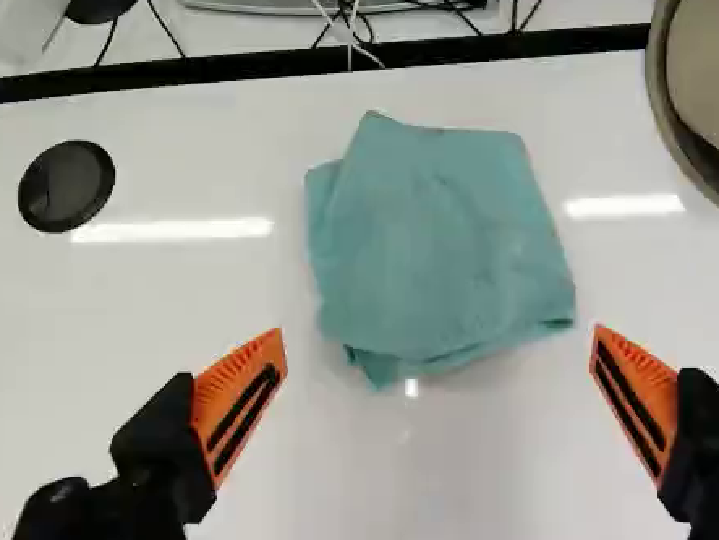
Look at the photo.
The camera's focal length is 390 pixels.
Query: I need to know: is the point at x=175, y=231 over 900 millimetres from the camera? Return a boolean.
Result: False
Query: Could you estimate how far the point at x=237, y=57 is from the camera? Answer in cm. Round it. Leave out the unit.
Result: 39
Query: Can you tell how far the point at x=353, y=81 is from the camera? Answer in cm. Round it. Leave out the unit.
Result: 37
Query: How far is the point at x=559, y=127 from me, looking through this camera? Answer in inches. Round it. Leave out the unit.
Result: 13
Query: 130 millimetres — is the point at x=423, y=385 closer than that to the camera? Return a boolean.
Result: False
